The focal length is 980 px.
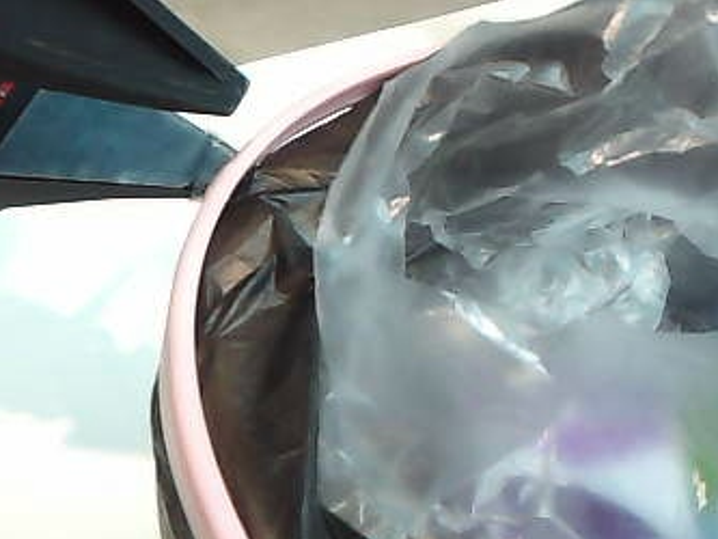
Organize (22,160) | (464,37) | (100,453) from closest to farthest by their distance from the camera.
(464,37), (22,160), (100,453)

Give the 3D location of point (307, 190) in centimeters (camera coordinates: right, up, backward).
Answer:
(-1.2, 1.9, -23.4)

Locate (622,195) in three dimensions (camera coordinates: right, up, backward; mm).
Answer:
(47, 13, -182)

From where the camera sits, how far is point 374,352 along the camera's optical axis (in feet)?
0.577

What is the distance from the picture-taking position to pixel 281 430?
7.09 inches

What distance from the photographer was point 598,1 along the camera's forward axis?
173 mm

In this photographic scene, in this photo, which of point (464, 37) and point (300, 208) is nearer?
point (464, 37)

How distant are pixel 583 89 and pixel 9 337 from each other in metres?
0.453

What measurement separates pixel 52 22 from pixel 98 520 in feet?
1.019

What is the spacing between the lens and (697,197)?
0.182 m

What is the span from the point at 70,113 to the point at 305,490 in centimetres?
14.2

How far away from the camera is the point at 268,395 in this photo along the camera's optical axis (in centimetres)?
18.5

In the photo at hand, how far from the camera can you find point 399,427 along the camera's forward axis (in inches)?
6.96

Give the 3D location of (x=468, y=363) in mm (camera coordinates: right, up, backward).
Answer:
(19, -16, -170)

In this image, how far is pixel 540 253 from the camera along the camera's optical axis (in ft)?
0.620

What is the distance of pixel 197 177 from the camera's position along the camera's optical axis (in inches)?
10.19

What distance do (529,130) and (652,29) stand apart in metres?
0.025

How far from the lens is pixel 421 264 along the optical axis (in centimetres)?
18.9

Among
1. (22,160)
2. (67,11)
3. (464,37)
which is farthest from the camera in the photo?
(22,160)

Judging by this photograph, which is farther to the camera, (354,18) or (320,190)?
(354,18)

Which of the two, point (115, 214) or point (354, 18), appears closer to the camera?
point (115, 214)

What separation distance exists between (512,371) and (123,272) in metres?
0.467

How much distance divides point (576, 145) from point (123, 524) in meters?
0.359
